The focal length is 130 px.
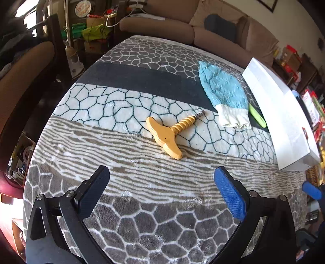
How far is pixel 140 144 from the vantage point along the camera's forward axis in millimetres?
175

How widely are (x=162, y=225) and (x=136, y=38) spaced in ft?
1.84

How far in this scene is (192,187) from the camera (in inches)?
6.12

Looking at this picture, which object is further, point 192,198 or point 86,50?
point 86,50

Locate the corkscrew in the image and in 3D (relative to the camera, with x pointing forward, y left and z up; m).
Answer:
(165, 135), at (0.175, -0.005, -0.006)

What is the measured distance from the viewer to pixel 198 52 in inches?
16.49

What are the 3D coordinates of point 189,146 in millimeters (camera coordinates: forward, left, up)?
(188, -42, -24)

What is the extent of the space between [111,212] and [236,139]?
24.7 centimetres

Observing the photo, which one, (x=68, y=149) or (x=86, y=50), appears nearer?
(x=68, y=149)

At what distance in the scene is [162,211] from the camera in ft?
0.43

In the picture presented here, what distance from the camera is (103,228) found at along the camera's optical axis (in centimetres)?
10.4

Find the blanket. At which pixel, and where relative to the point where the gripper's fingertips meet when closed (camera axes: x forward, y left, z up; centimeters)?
(142, 182), offset (1.7, 2.4, -3.1)

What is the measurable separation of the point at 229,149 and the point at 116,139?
0.19 m

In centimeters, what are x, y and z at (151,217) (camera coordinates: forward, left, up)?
(12.5, 1.2, -10.5)

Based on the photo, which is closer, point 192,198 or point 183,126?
point 192,198

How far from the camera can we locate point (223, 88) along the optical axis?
28.1cm

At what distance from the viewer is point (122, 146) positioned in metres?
0.17

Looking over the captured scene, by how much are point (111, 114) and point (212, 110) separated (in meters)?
0.20

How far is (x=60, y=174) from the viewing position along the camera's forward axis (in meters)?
0.12
